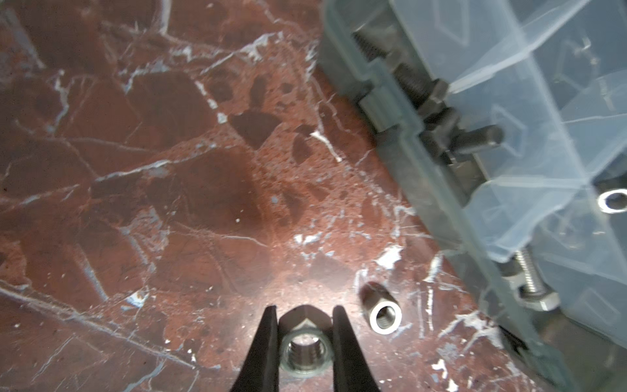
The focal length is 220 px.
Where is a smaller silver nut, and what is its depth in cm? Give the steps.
Pixel: (379, 305)
Endpoints: (364, 315), (395, 300)
Apparent size = √((395 − 364)² + (315 − 300)²) = 34 px
Real size ≈ 2.5 cm
Depth = focal length × real size / apparent size = 220 × 2.5 / 34 = 16.2 cm
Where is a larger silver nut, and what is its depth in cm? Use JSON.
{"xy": [305, 325], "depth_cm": 8.5}
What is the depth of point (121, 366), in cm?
14.2
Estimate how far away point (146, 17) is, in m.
0.13
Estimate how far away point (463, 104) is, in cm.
14.5
